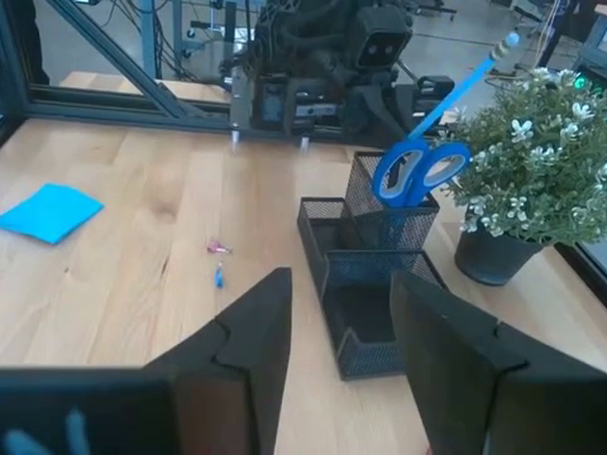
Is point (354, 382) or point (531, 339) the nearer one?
Point (531, 339).
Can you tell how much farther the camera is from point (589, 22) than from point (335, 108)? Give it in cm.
261.9 centimetres.
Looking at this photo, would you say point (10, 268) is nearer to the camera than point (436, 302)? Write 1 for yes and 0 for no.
0
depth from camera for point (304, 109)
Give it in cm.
40.0 centimetres.
